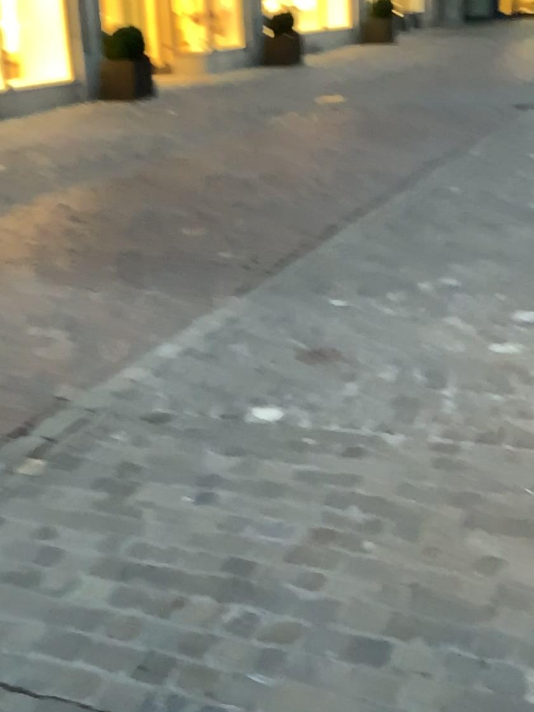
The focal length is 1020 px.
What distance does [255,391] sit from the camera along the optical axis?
3537 mm

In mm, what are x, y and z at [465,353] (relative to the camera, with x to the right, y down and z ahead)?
(703, -12, 3695)

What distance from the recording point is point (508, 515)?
263 centimetres

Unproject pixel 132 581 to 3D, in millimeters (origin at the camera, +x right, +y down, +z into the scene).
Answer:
(-320, 530, 2451)

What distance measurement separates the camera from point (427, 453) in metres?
2.98

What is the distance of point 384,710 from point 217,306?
2.68 m

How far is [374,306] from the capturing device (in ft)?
14.1

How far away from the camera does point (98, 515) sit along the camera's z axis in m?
2.78

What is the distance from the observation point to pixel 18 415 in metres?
3.46

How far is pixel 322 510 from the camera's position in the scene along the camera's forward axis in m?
2.72

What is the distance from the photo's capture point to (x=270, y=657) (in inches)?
84.6

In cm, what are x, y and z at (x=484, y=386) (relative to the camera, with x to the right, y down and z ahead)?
(70, 10, 339)

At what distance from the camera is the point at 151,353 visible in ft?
13.0
